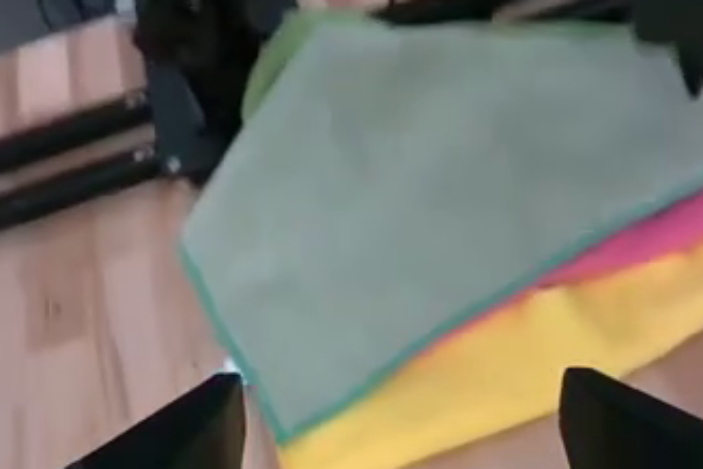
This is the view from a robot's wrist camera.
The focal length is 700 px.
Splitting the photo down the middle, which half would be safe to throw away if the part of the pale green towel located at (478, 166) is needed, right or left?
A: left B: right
A

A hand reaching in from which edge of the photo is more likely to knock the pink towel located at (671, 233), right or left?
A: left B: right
B

